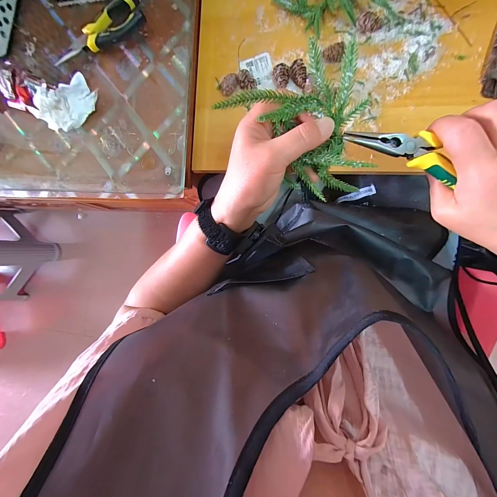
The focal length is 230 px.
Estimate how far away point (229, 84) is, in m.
0.35
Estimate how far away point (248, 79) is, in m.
0.35
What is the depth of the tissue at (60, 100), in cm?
34.6
